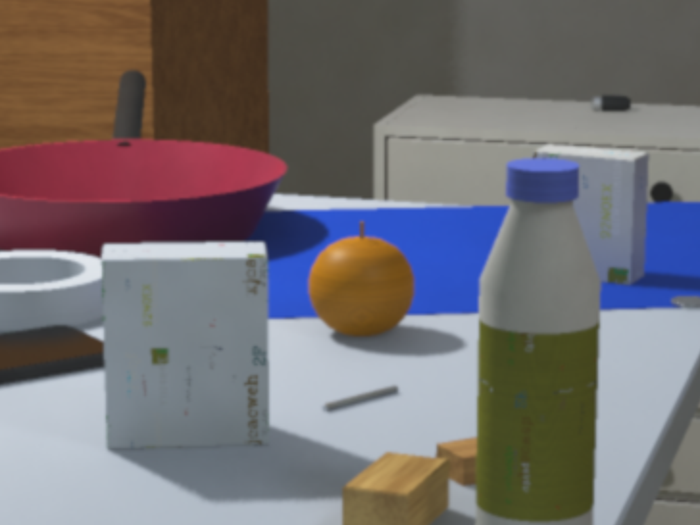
Q: how far away is point column 466, row 414 from the camera in this shot
(in centimetres) Number only.
A: 109.1
Q: Depth estimate for the bottle at column 537, row 370, please. (in centimetres) Number only.
A: 87.5
Q: please estimate depth for point column 493, row 285
(in centimetres) Number only.
A: 87.9
Q: is point column 14, row 247 nearer to camera compared to point column 264, row 325
Answer yes or no.
A: No.
